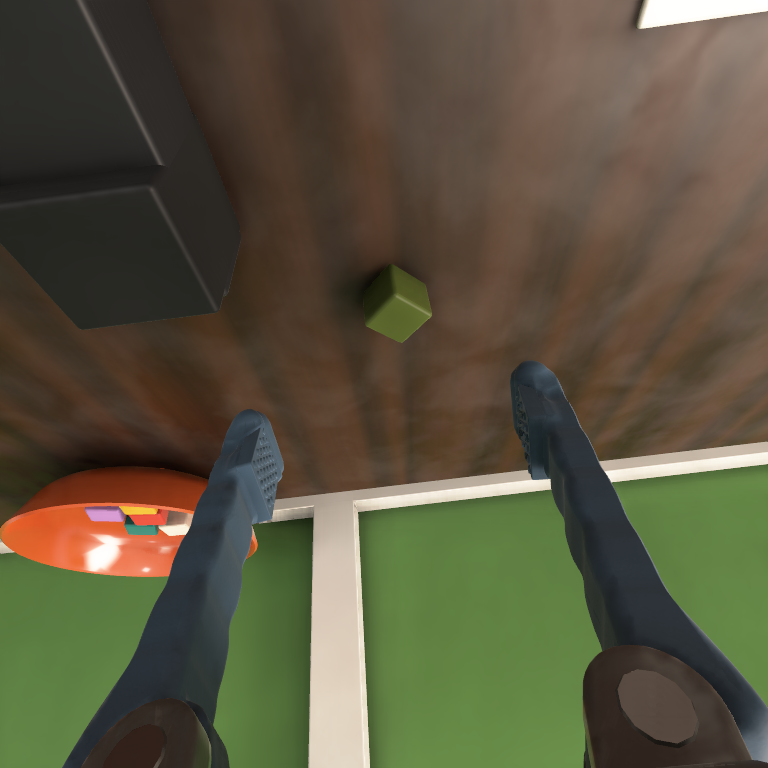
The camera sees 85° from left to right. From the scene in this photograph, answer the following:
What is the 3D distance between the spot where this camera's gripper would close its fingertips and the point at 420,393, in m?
0.11

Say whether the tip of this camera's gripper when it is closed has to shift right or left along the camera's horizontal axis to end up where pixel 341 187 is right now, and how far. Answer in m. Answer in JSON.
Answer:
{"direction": "left", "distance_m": 0.020}

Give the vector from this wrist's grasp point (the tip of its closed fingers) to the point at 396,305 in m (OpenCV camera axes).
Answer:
(0.002, -0.051, 0.012)

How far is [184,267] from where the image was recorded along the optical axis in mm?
127

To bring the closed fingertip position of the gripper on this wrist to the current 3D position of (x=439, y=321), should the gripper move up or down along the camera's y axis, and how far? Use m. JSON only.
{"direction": "up", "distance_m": 0.051}

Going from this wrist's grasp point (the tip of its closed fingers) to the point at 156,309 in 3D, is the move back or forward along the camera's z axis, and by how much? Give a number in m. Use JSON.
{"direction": "back", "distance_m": 0.038}

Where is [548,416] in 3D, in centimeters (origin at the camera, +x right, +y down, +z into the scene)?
(5.2, 1.0, 13.2)

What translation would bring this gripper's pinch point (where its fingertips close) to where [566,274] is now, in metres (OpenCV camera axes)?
(0.091, -0.072, 0.037)

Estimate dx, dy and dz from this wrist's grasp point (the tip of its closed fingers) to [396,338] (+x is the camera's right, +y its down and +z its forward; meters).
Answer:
(0.003, -0.038, 0.029)

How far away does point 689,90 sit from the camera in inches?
5.92

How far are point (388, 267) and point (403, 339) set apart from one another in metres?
0.04

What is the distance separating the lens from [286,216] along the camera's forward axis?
17.5 cm

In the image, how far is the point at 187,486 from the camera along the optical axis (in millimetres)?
301

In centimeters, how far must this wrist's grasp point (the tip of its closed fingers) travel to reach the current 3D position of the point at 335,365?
8.9

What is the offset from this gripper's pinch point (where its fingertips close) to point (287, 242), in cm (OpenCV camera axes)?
(-4.6, -7.9, 0.9)

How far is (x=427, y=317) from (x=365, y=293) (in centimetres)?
3.5

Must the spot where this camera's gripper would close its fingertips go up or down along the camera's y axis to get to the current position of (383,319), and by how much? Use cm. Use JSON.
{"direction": "up", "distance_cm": 4.6}

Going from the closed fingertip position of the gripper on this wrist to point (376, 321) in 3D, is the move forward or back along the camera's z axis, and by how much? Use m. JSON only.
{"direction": "forward", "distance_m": 0.019}

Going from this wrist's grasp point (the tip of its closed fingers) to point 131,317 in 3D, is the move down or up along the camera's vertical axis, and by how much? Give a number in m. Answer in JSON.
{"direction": "up", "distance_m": 0.038}

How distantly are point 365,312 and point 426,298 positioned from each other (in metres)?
0.03
